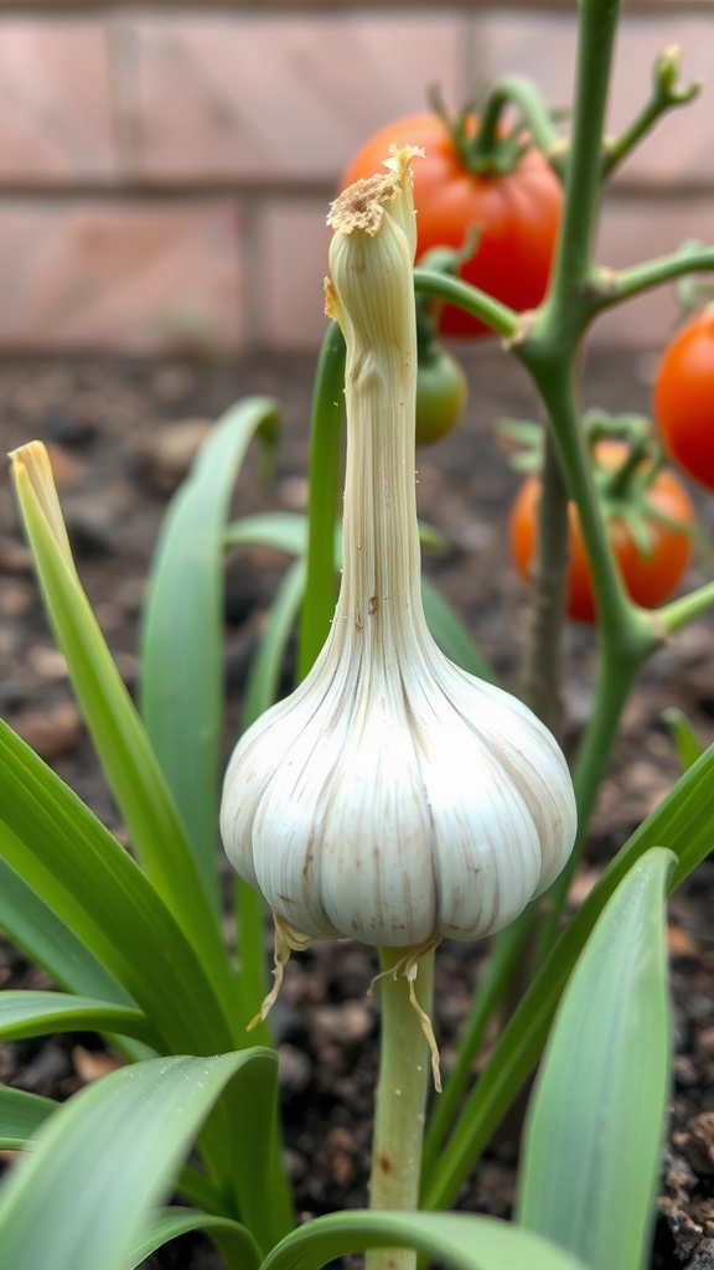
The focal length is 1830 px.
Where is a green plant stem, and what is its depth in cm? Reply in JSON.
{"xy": [322, 497], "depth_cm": 38.6}
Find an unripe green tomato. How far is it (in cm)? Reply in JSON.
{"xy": [439, 397], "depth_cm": 42.8}
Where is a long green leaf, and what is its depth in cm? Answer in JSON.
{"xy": [115, 717], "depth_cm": 39.0}
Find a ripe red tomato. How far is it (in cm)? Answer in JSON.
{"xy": [477, 206], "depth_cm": 45.3}
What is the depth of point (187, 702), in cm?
47.7
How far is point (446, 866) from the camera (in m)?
0.319
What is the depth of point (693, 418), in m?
0.442
